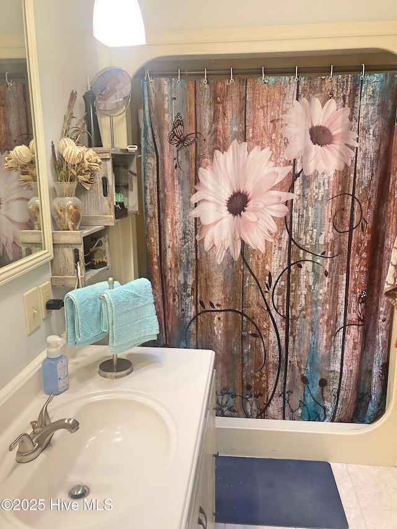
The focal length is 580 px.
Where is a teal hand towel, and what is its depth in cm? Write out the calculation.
Location: (129, 315)
Endpoints: (121, 351), (137, 279)
Span in pixels = √((137 - 121)² + (351 - 279)²) = 74 px
Real span ≈ 20.6 cm
Distance = focal length · real span / span in pixels = 580 · 20.6 / 74 = 161.5 cm
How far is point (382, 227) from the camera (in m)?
2.02
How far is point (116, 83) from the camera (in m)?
1.89
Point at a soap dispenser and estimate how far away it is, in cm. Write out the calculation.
Location: (55, 368)
Endpoints: (55, 335), (55, 394)
Span in pixels = 394 - 335 = 59 px
Real span ≈ 15.3 cm
Distance = focal length · real span / span in pixels = 580 · 15.3 / 59 = 150.4 cm
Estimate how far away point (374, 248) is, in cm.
203.7
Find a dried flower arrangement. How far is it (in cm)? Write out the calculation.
Location: (72, 169)
Endpoints: (68, 229), (75, 92)
Span in pixels = √((75 - 68)² + (229 - 92)²) = 137 px
Real span ≈ 38.9 cm
Distance = focal length · real span / span in pixels = 580 · 38.9 / 137 = 164.7 cm
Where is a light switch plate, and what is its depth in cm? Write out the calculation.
Location: (31, 309)
Endpoints: (31, 288), (31, 332)
Span in pixels = 332 - 288 = 44 px
Real span ≈ 11.5 cm
Distance = focal length · real span / span in pixels = 580 · 11.5 / 44 = 151.6 cm
